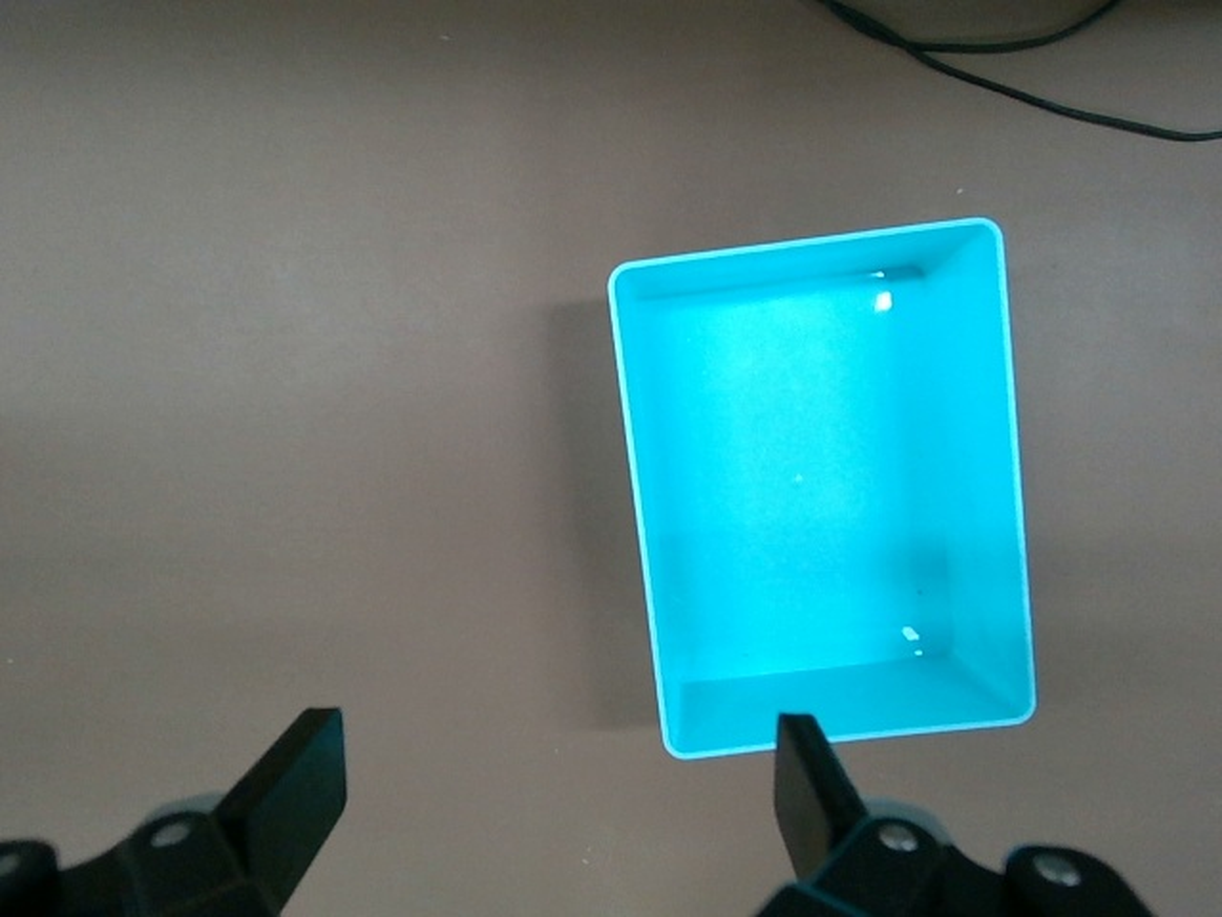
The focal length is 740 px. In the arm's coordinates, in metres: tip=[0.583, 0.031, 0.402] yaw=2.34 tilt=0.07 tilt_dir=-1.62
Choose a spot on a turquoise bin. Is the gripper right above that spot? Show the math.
Turquoise bin: pixel (646, 512)
Spot straight below the gripper: (622, 505)
Gap right in the picture ≈ 0.018 m
Gap up in the picture ≈ 0.005 m
Picture right, in the arm's axes = (cos(yaw), sin(yaw)) = (cos(2.34), sin(2.34)) = (-0.696, 0.718)
Picture up, in the arm's axes = (-sin(yaw), cos(yaw)) = (-0.718, -0.696)
Move = gap right · picture right + gap up · picture up = 0.018 · (-0.696, 0.718) + 0.005 · (-0.718, -0.696) = (-0.016, 0.009) m
Target = tip + move = (0.583, 0.031) + (-0.016, 0.009) = (0.567, 0.040) m
Distance to move = √((-0.016)² + 0.009²) = 0.018 m
Lined up (within 0.02 m)? 0.018 < 0.02, so yes
